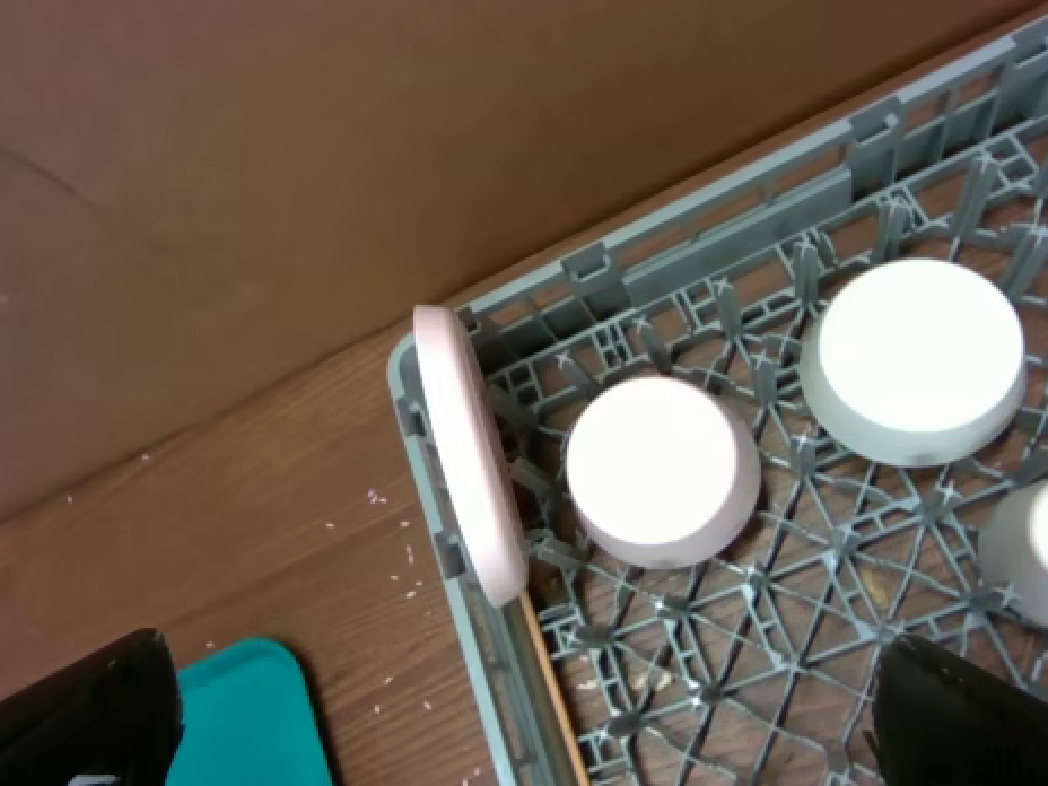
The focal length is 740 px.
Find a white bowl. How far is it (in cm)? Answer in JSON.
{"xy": [909, 369], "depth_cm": 38.1}
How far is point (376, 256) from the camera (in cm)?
53.1
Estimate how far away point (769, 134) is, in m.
0.537
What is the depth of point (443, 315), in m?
0.395
